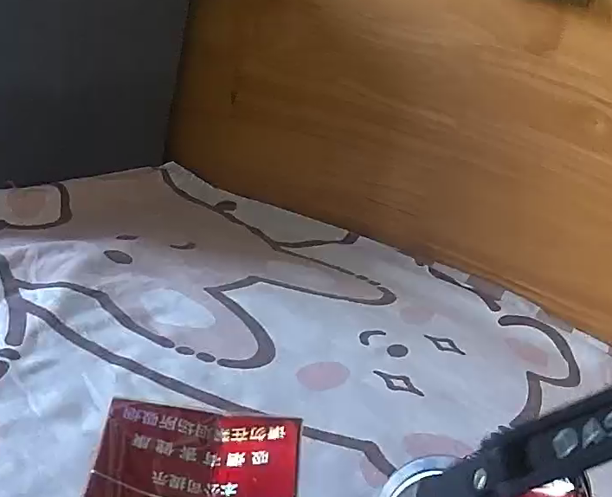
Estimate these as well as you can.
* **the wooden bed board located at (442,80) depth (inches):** 25.5
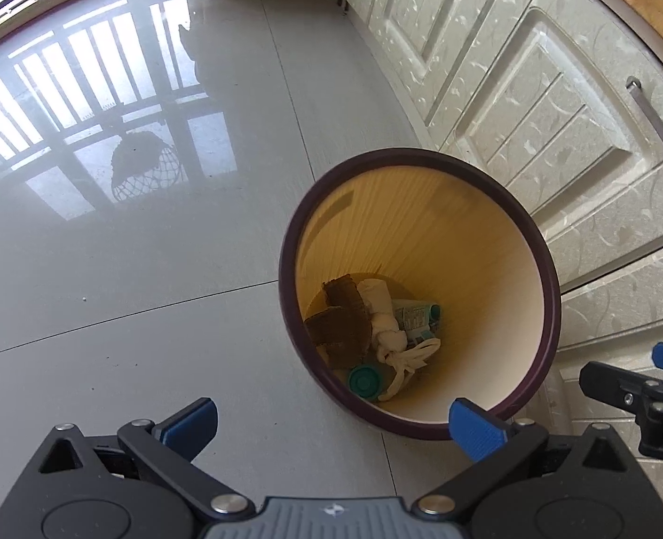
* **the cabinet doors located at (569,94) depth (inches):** 10.7
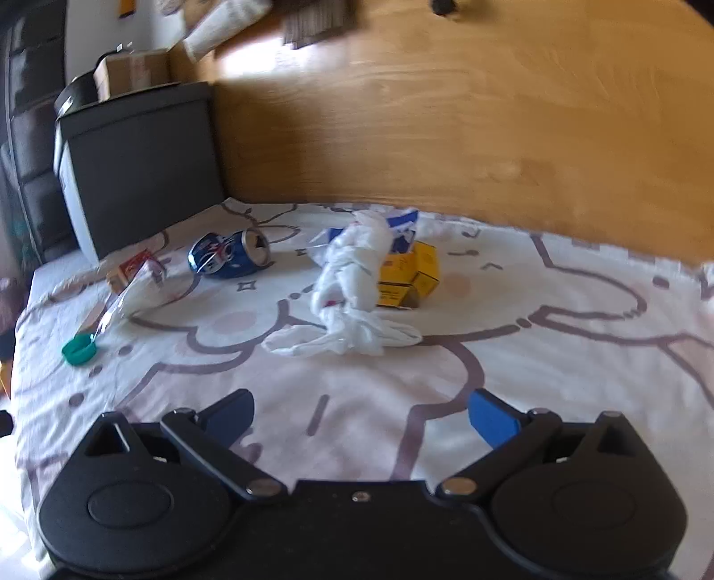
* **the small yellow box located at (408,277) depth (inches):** 11.4
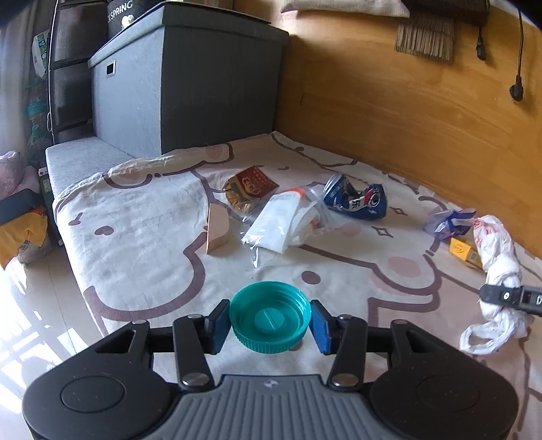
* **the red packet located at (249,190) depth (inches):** 14.3
